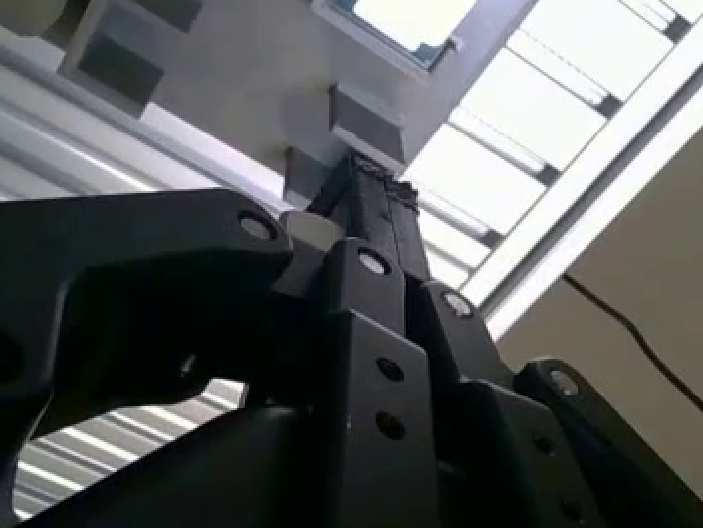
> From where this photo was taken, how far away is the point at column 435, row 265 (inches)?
14.8
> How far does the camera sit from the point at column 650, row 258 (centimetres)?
131.7
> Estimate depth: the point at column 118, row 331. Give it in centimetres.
9.6
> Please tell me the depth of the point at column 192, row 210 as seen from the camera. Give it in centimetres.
10.6
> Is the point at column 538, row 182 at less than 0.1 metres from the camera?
nope
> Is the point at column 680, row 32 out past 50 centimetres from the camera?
nope
